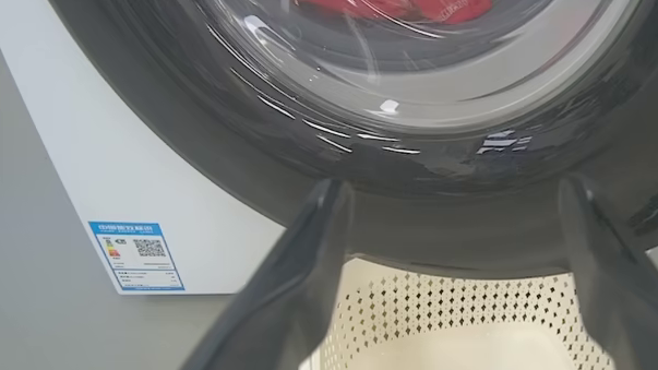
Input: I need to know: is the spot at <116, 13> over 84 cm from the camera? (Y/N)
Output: N
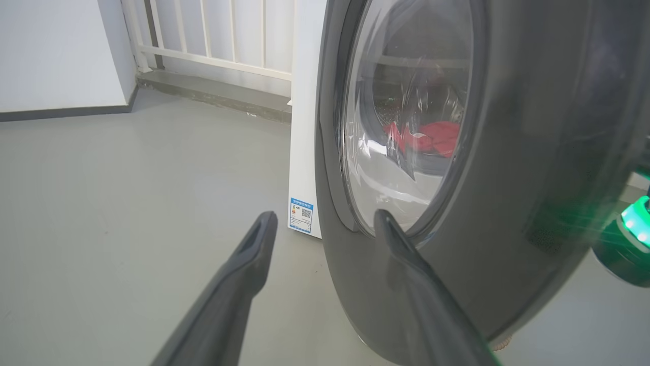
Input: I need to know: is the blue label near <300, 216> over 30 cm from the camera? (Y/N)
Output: Y
